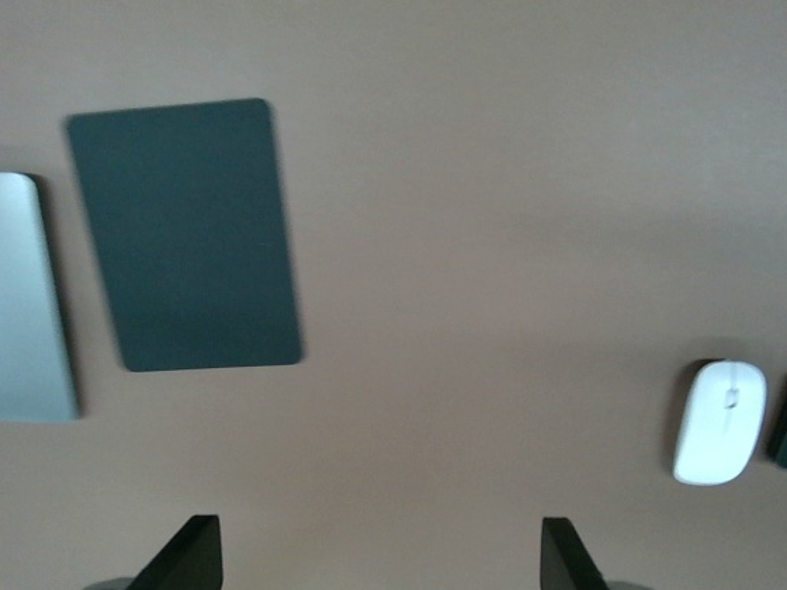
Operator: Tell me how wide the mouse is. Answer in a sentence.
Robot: My estimate is 62 mm.
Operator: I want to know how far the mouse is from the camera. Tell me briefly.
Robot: 432 mm.
